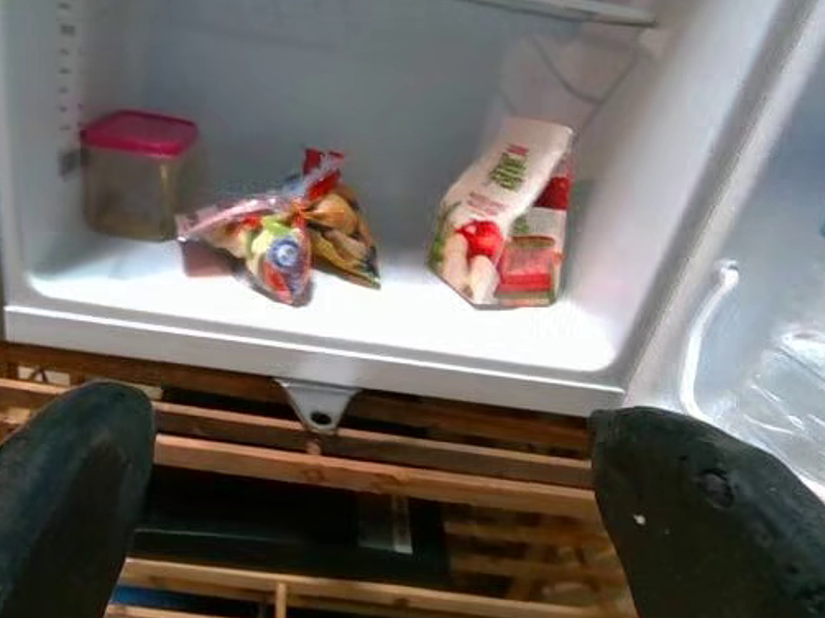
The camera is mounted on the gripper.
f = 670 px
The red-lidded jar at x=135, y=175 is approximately 7 centimeters in width.
